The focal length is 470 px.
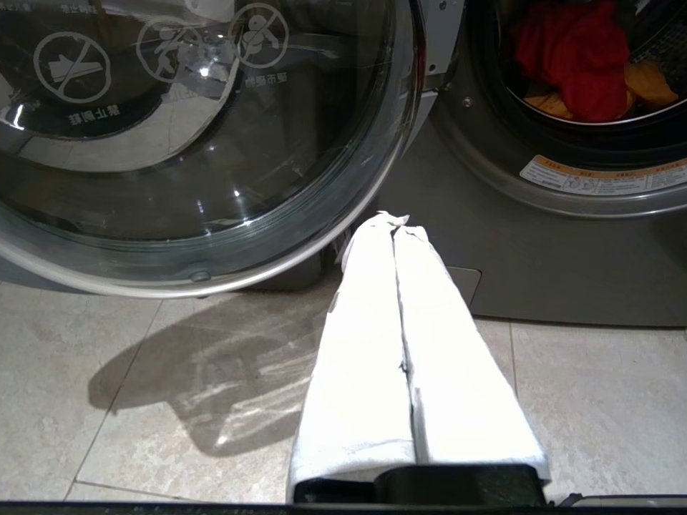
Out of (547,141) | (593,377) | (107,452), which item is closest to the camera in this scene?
(547,141)

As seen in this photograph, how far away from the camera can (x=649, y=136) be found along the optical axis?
64.5cm

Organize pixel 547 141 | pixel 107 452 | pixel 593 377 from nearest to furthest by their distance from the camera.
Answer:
pixel 547 141, pixel 107 452, pixel 593 377

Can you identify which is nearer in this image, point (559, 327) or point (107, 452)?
point (107, 452)

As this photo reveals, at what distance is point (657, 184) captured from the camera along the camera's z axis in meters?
0.65

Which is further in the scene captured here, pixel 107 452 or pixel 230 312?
pixel 230 312

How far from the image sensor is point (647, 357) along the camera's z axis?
0.83 metres

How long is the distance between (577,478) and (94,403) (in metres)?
0.78

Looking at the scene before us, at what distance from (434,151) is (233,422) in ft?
1.72

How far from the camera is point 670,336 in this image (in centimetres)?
86.5

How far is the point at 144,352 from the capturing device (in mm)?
832

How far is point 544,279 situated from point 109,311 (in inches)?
31.33

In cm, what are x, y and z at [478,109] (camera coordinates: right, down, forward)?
(17.4, -19.2, 60.3)

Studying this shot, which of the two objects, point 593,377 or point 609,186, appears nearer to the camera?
point 609,186

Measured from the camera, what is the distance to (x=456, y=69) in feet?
1.86

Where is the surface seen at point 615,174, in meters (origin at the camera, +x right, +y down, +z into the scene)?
(0.383, -0.118, 0.651)

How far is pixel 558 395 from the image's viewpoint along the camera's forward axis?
0.79 meters

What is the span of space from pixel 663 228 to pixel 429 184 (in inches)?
13.92

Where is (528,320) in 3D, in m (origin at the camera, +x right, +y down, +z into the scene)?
(0.345, 0.118, 0.863)

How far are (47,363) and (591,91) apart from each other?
1.02 m

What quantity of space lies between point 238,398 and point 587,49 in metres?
0.79

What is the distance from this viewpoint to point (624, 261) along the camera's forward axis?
730 mm

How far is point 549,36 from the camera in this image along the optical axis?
71.9cm
